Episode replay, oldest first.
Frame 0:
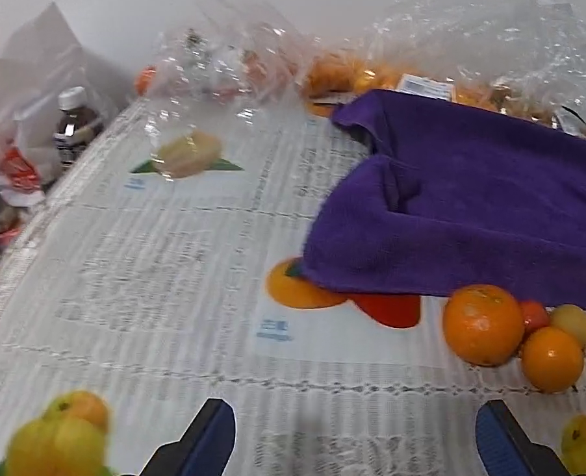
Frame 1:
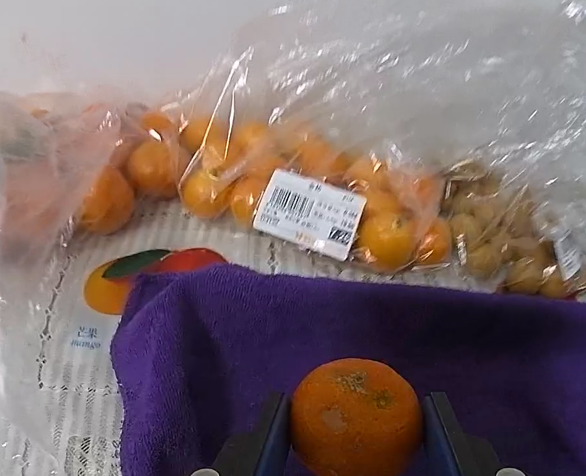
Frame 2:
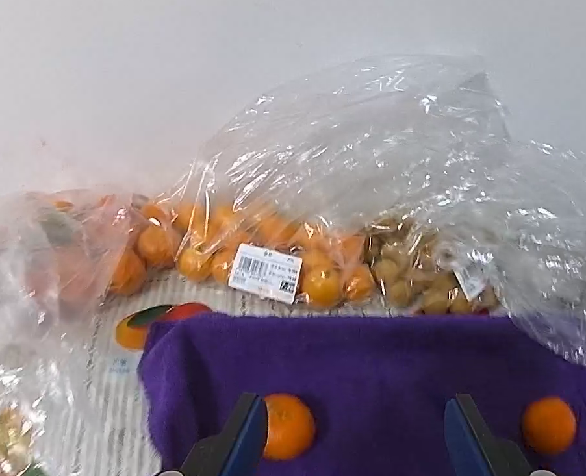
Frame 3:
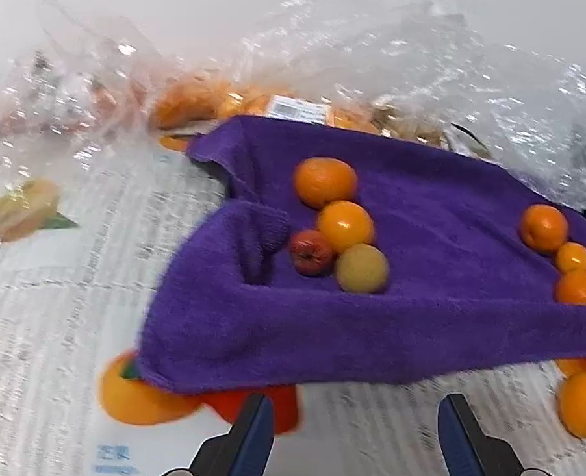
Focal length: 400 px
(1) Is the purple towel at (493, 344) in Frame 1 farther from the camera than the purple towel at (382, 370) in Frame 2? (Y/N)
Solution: N
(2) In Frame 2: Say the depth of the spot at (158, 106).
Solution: 34.8cm
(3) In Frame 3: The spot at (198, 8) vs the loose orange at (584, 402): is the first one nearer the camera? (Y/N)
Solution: N
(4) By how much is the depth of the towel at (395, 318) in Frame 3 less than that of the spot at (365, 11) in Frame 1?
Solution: 4.3cm
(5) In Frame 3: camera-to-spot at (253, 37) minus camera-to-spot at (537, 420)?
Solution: 22.6cm
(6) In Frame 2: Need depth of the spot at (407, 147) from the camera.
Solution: 33.6cm
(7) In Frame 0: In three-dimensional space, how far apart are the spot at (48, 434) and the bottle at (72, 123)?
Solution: 35.1cm
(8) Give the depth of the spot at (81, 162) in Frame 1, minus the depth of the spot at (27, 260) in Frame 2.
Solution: -4.8cm
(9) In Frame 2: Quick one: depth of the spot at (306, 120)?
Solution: 31.5cm
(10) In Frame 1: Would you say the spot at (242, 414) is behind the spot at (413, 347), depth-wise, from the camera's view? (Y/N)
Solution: N
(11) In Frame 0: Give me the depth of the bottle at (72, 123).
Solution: 38.4cm
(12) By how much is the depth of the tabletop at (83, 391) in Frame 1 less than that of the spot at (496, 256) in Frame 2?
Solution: 13.6cm
